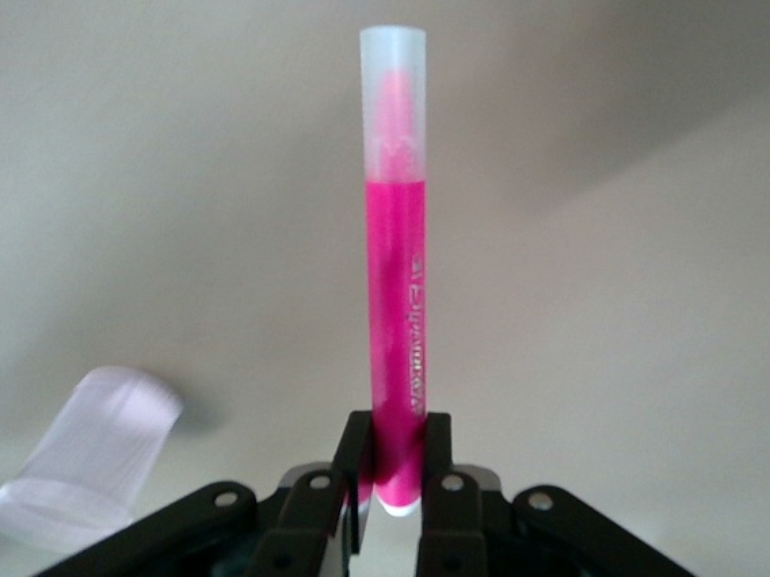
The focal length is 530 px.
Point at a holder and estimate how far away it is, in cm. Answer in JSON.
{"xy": [86, 466], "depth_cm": 37.5}
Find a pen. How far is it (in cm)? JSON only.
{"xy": [395, 279], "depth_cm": 13.1}
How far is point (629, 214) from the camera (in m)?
0.284
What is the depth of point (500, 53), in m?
0.234
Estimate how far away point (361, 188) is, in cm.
28.7
